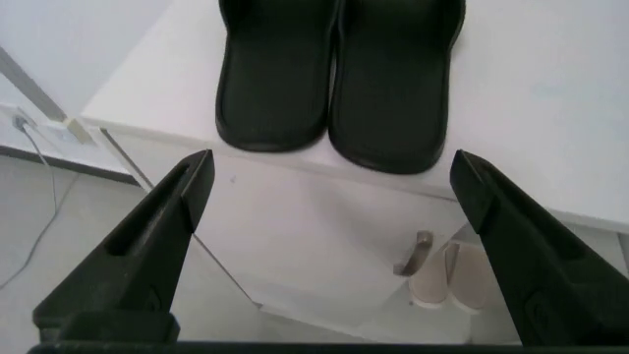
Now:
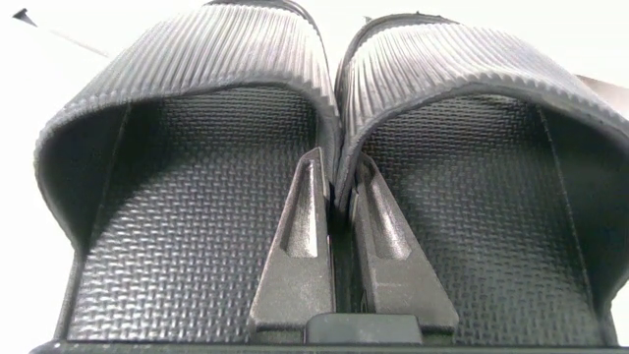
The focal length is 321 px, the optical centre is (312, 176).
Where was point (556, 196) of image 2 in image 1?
out of view
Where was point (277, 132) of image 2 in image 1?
out of view
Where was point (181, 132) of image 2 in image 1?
out of view
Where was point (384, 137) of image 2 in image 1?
out of view
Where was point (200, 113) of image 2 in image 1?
out of view
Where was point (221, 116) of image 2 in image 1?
out of view
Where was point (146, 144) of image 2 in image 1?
out of view
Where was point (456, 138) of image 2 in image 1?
out of view
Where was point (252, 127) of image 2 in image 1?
out of view
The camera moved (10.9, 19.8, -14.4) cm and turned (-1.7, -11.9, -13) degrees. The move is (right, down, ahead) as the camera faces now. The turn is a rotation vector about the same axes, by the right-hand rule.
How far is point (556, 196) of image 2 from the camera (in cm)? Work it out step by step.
Match in image 1: out of view, so can't triangulate
Depth ≈ 15.0 cm
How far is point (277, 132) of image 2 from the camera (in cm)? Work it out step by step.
Match in image 1: out of view, so can't triangulate
Depth ≈ 16.0 cm
